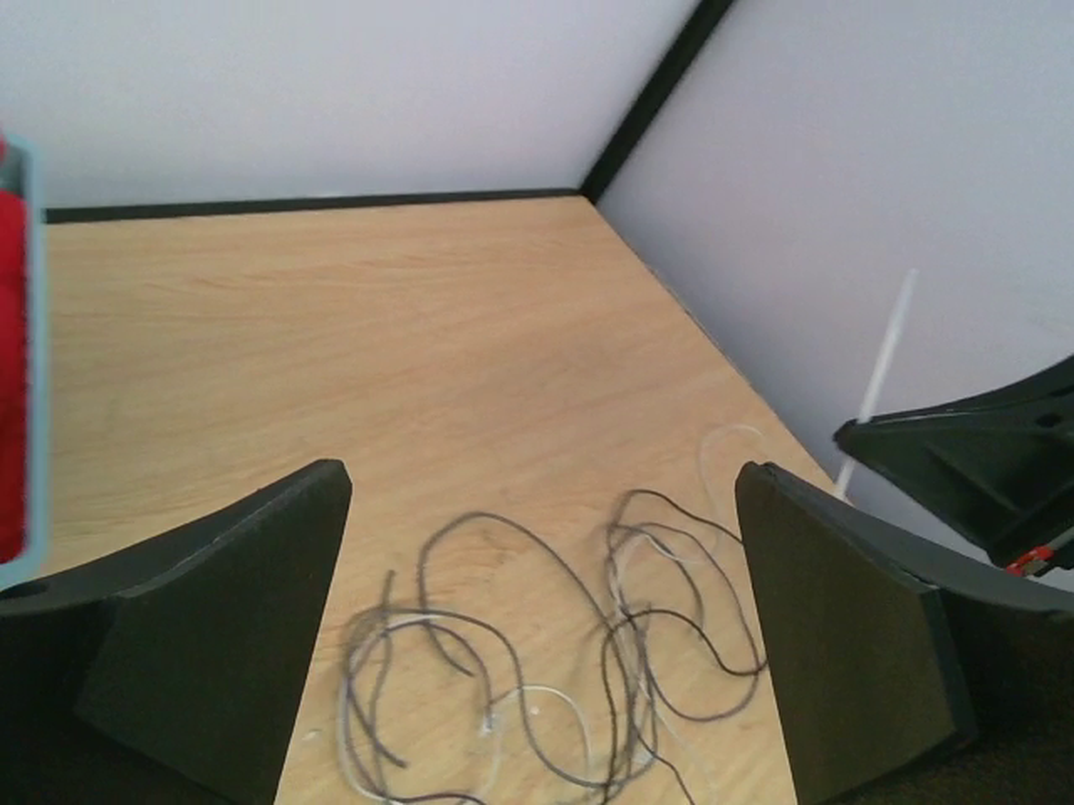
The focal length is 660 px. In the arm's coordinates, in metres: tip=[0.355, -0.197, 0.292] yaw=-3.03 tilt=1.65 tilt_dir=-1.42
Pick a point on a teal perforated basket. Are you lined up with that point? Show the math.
Teal perforated basket: at (20, 171)
Where the gripper would land if it went straight down: (276, 791)
Offset right in the image: about -0.248 m
Offset up in the image: about 0.281 m
Image right, in the arm's axes = (cos(yaw), sin(yaw)) = (cos(-3.03), sin(-3.03)) = (-0.994, -0.111)
Image up, in the arm's axes = (-sin(yaw), cos(yaw)) = (0.111, -0.994)
Move = offset right * image right + offset up * image up = -0.248 * (-0.994, -0.111) + 0.281 * (0.111, -0.994) = (0.278, -0.252) m
Target = tip + move = (0.355, -0.197) + (0.278, -0.252) = (0.633, -0.449) m
Distance to move = sqrt(0.278^2 + (-0.252)^2) = 0.375 m
Lined up (within 0.02 m)? 0.375 >= 0.02, so no
